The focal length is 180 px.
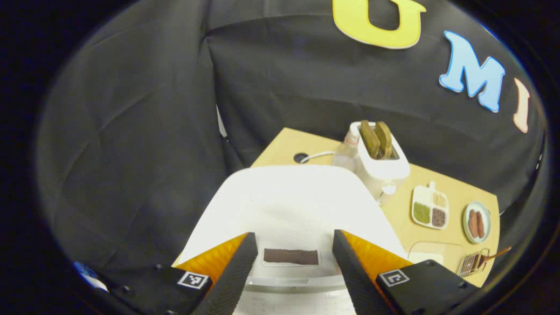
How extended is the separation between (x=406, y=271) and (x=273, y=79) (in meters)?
0.74

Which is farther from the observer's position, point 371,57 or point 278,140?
point 278,140

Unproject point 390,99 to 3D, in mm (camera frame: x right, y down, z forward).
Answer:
(413, -256, 519)

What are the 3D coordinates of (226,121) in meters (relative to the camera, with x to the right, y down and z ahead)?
(-0.303, -0.232, 0.918)

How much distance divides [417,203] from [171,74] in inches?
41.95

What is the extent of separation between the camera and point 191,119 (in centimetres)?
69.9

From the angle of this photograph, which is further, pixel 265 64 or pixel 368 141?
pixel 265 64

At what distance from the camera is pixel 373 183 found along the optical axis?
0.38 m

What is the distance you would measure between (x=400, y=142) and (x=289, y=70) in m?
0.59

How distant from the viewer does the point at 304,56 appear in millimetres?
536

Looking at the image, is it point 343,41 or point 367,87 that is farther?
point 367,87

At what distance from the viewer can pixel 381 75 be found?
1.545 feet

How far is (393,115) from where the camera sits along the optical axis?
0.56m

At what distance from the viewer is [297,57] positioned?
0.55 m

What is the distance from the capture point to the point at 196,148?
784 mm

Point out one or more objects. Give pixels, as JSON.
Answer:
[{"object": "chopstick holder", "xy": [472, 261]}, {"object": "white rice cooker", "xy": [292, 209]}]

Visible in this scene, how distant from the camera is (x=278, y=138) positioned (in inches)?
29.07

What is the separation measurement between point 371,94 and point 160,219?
1.14 meters
